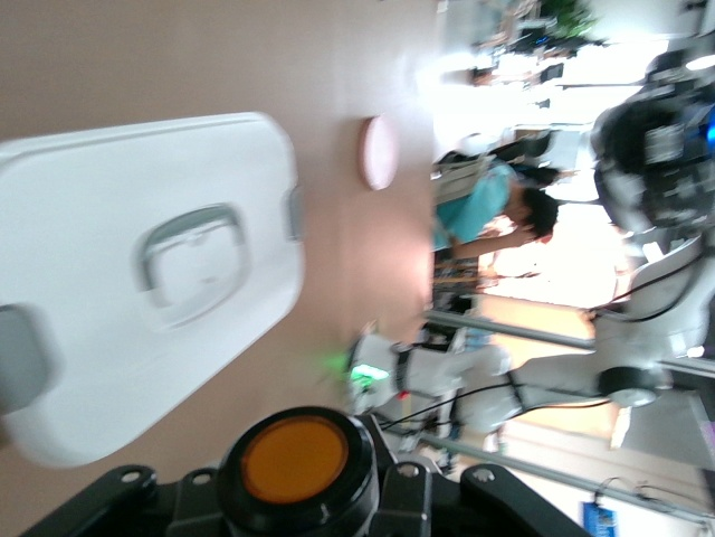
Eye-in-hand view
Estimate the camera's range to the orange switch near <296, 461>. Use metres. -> Its depth is about 0.098 metres.
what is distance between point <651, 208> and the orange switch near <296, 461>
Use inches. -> It comes to 14.3 inches.
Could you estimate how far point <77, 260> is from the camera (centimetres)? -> It's 28.5 centimetres away.
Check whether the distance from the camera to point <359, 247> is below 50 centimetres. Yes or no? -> No.
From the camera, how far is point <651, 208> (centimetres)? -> Its depth is about 34.6 centimetres.
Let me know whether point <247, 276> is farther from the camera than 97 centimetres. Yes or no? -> No.
